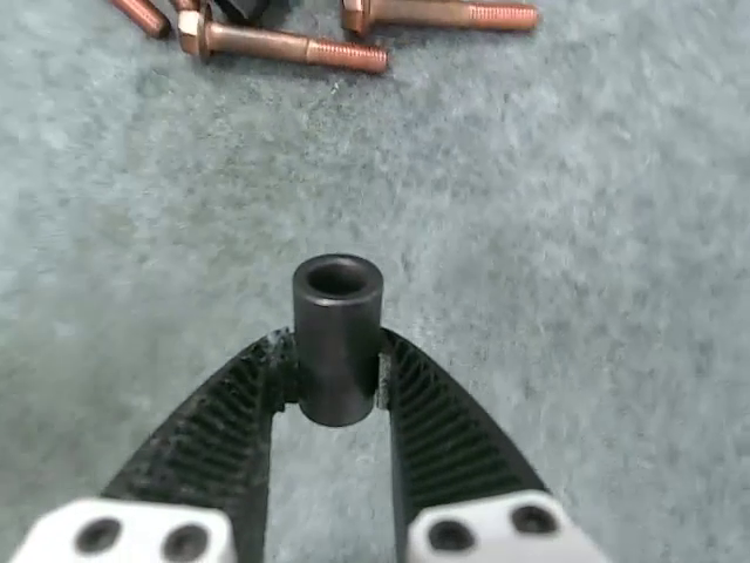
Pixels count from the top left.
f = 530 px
1. Give me the longest visible dimension of the black cylindrical sleeve @ 336,339. [metres] Tell me briefly.
Tip to tip, the black cylindrical sleeve @ 336,339 measures about 0.042 m.
2. The black cylindrical sleeve @ 336,339 less wide than 0.01 m? (Y/N)
N
3. The black cylindrical sleeve @ 336,339 is how far from the camera in metres? Tell me briefly.
The depth of the black cylindrical sleeve @ 336,339 is 0.114 m.
